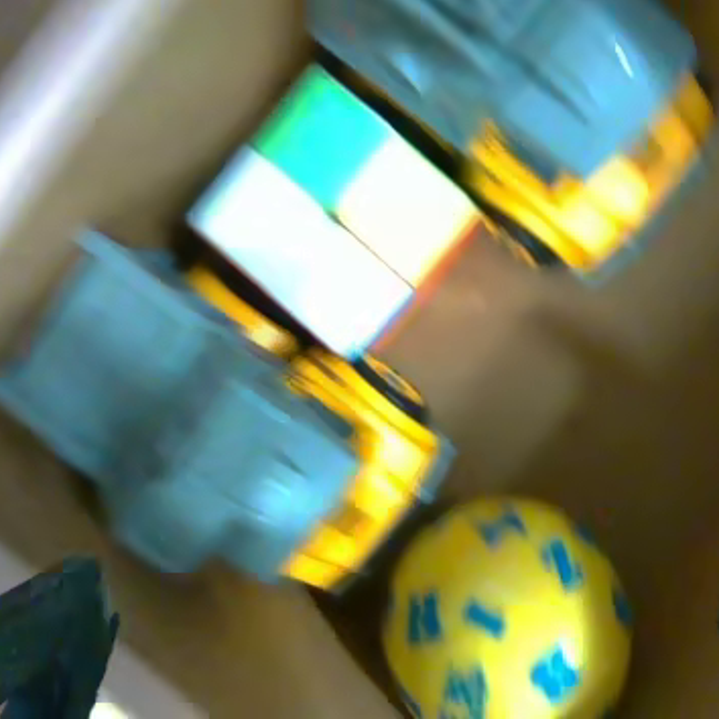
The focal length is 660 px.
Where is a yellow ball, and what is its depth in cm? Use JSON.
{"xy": [506, 610], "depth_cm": 15.5}
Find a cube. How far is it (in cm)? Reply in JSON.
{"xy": [330, 220], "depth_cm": 15.9}
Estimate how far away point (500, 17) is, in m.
0.134
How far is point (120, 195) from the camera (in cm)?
15.2
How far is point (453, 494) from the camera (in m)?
0.211
